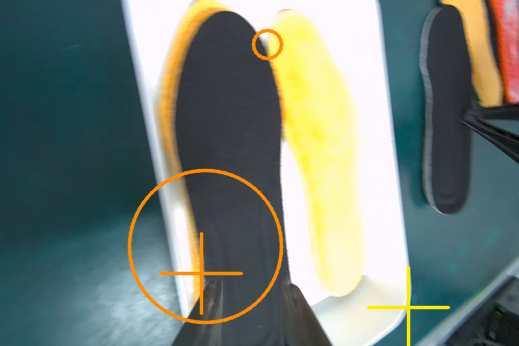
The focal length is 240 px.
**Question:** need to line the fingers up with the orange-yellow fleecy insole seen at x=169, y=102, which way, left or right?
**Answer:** left

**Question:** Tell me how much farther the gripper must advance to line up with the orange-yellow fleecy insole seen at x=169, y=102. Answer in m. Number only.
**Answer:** 0.087

